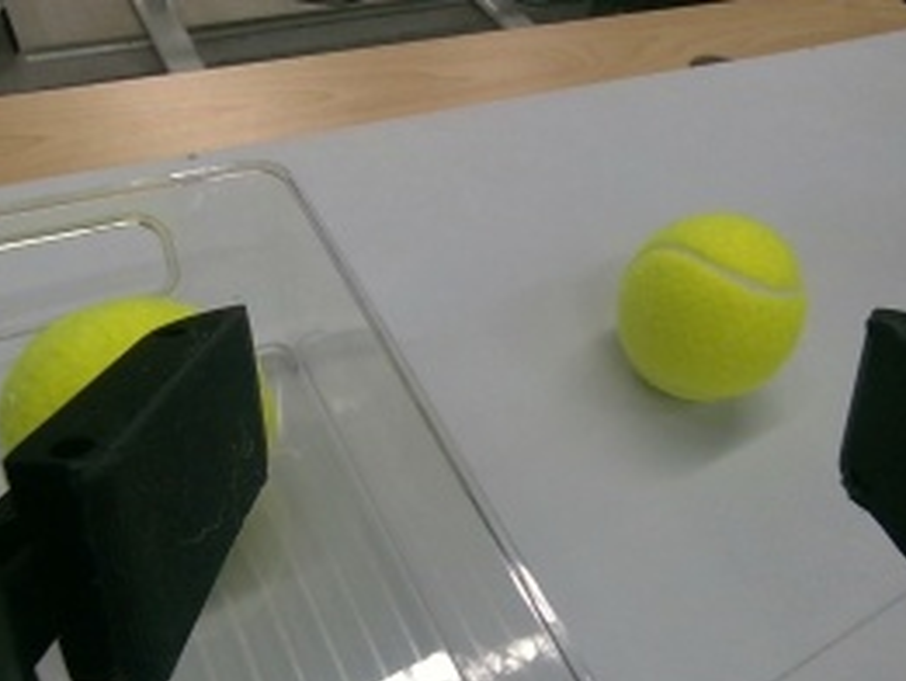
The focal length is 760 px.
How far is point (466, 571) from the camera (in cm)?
22.9
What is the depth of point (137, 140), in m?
0.36
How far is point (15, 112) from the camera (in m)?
0.36
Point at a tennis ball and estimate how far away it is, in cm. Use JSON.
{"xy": [713, 304], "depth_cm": 24.4}
